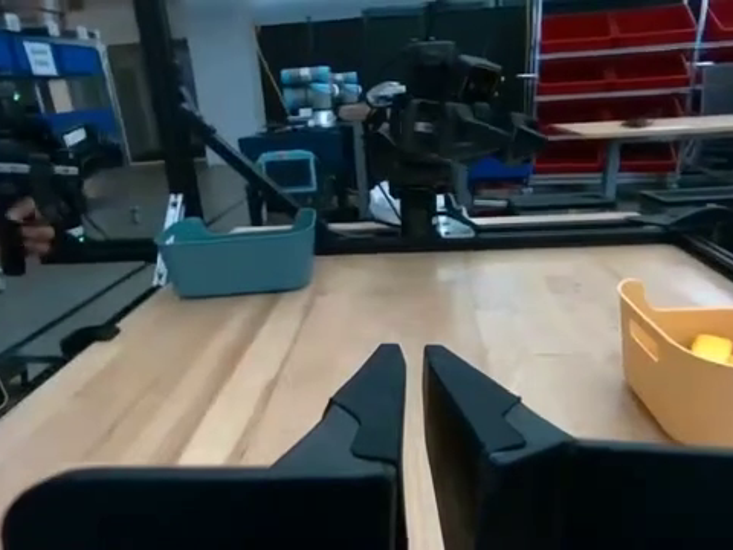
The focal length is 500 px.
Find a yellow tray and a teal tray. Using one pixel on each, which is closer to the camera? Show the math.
Yellow tray: at (724, 405), depth ≈ 29.0 cm
Teal tray: at (222, 265), depth ≈ 61.8 cm
Compare the depths: 29.0 < 61.8
Closer to the camera: yellow tray
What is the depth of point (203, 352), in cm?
50.5
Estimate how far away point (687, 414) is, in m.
0.31
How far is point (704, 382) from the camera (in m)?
0.29
